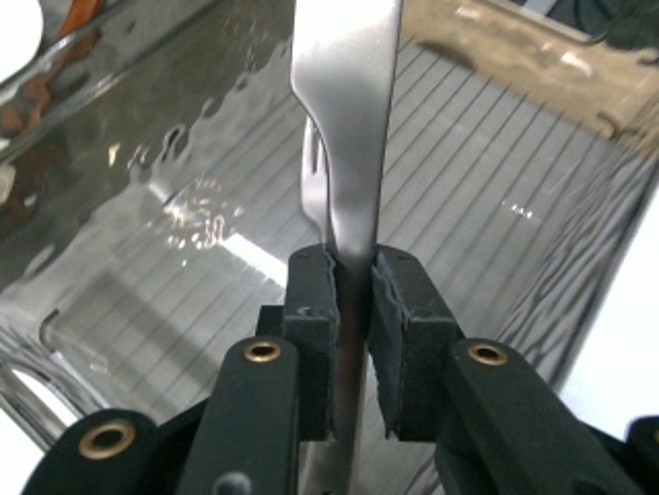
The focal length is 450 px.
Which would the camera see as farther away: point (x=571, y=355) or the metal utensil near (x=347, y=124)? Return JSON. Answer: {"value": "point (x=571, y=355)"}
Need depth of point (x=126, y=34) from the camera. Answer in meters. Return JSON. Answer: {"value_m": 0.160}
How far is point (x=126, y=34) from the metal utensil near (x=347, y=124)? Answer in meters. Return JSON. Answer: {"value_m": 0.119}
Tell me which of point (x=625, y=106) and point (x=404, y=353) is more distant from the lens. Return JSON. Answer: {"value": "point (x=625, y=106)"}
Please report the distance between the lens and point (x=241, y=188). Answer in meters. Return JSON. Answer: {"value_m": 0.208}
the depth at point (x=569, y=285)? Answer in meters. Return JSON. Answer: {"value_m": 0.140}
